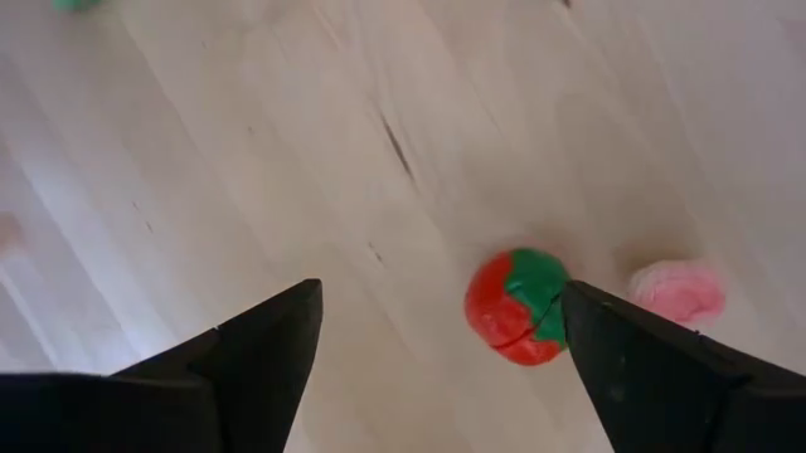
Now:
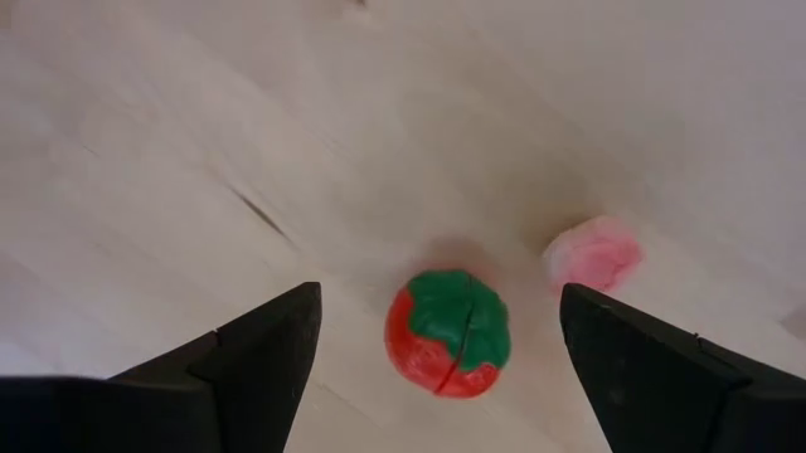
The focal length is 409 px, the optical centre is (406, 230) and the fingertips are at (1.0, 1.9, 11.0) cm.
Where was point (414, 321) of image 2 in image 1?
[508, 283]
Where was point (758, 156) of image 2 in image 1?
out of view
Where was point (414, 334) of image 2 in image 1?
[504, 293]
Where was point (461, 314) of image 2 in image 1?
[549, 293]
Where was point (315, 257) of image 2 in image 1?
[431, 205]
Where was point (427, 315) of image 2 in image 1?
[520, 282]
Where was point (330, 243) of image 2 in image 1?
[449, 198]
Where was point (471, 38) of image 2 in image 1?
[650, 64]
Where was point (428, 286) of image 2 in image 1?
[528, 260]
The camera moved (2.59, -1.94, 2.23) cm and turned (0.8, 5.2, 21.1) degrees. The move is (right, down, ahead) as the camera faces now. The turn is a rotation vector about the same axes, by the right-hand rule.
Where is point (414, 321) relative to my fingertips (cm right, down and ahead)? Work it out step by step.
Match in image 1: (508, 283)
Lens distortion: small
Without the rotation = (508, 283) rotated by (-0.8, -5.2, -21.1) degrees = (483, 255)
Shift in x = 483 - 414 = 69 px
Pixels from centre = 483 - 406 = 77 px
Depth = (focal length × move right - pixels from centre × move ahead) / shift = (409 × 2.59 - 77 × 2.23) / 69 = (1059.31 - 171.71) / 69 = 887.6 / 69 = 12.9 cm
Right of the camera = (x - centre x) × depth / focal length = (414 - 406) × 12.9 / 409 = 0.3 cm
Down from the camera = (y - centre y) × depth / focal length = (321 - 230) × 12.9 / 409 = 2.9 cm
Offset = (right, down, depth) - fingertips = (0.3, 2.9, 12.9) - (1.0, 1.9, 11.0) = (-0.7, 1.0, 1.9) cm
Would the fingertips close on that exact spot? maybe
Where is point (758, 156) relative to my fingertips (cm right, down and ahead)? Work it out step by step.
Match in image 1: out of view, so can't triangulate
Estimated depth ≈ 12.1 cm
Right of the camera ≈ 10.6 cm
Down from the camera ≈ -2.2 cm
Offset = (right, down, depth) - fingertips = (10.6, -2.2, 12.1) - (1.0, 1.9, 11.0) = (9.6, -4.1, 1.1) cm
Would the fingertips close on that exact spot? no
